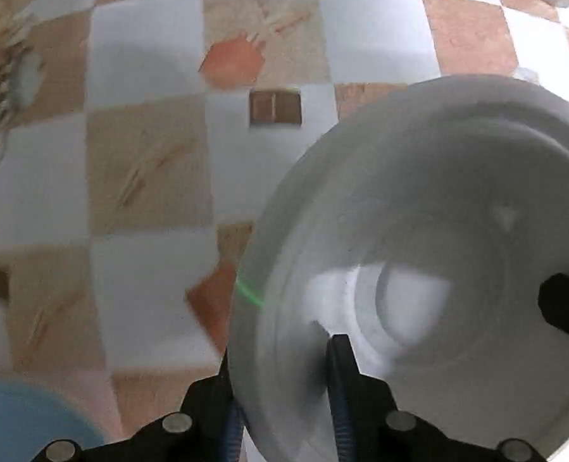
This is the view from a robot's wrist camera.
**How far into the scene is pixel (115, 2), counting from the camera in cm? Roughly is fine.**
Around 17 cm

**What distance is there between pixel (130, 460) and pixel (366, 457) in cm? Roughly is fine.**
Around 5 cm

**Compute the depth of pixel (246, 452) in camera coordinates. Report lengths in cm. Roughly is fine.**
Around 18 cm

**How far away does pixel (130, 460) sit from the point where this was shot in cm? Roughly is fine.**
Around 6 cm

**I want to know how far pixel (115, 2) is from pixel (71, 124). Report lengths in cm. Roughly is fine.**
Around 7 cm

